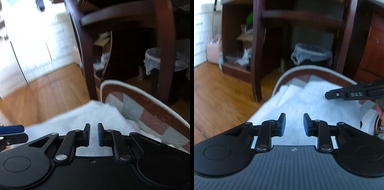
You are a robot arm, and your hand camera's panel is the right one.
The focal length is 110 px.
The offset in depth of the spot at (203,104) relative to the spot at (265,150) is 36.7cm.
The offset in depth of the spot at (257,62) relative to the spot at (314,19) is 15.1cm.
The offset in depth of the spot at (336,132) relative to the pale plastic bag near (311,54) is -50.0cm.
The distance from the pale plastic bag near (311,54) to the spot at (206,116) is 62.8cm.
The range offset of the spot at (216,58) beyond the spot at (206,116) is 42.3cm.
